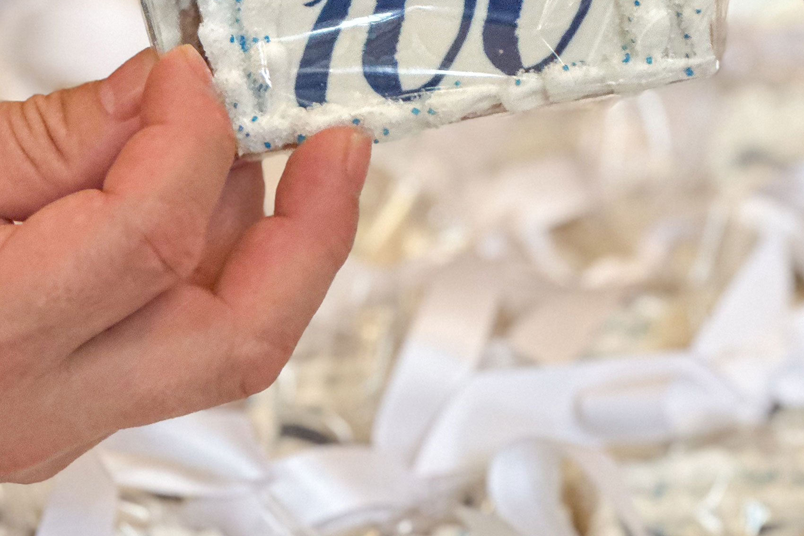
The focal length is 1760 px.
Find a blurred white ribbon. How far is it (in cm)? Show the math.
Pixel: (208, 491)
Edges: (38, 529), (435, 483)
Span in pixels = sqrt((435 - 38)^2 + (529 - 483)^2) = 400 px
True span ≈ 8.3 cm
Depth = focal length * true span / span in pixels = 1760 * 8.3 / 400 = 36.5 cm
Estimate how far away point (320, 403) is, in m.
0.417
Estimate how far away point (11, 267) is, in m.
0.279
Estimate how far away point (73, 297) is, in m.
0.279
